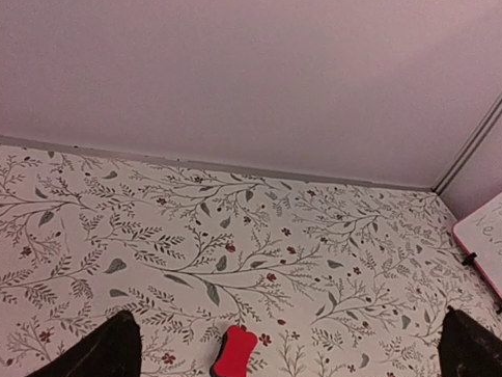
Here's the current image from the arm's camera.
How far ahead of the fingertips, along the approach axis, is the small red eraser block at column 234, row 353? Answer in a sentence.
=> For the fingertips to be even with the small red eraser block at column 234, row 353, the arm must advance 0.161m.
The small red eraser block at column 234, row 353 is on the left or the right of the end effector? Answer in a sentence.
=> To reach the small red eraser block at column 234, row 353, the hand has to go left.
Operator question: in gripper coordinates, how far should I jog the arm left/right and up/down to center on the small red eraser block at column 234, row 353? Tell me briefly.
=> Move the gripper 0.062m left and 0.267m down.
